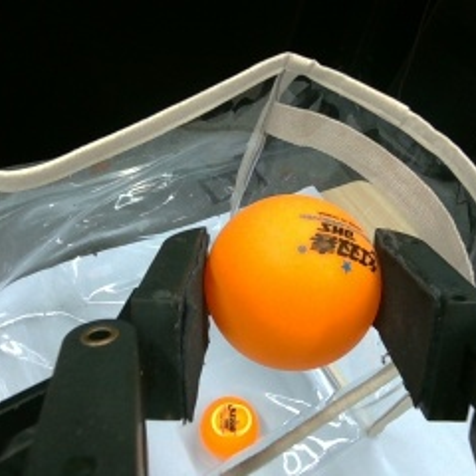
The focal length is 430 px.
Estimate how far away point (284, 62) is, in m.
0.242
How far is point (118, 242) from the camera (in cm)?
38.5
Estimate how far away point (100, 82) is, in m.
0.684
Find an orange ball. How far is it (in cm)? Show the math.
Pixel: (231, 419)
Edges: (203, 440), (252, 410)
Size in the image = √((252 - 203)² + (440 - 410)²) = 57 px
Real size ≈ 3.7 cm
Distance from the camera = focal length × real size / size in the image = 430 × 3.7 / 57 = 27.9 cm
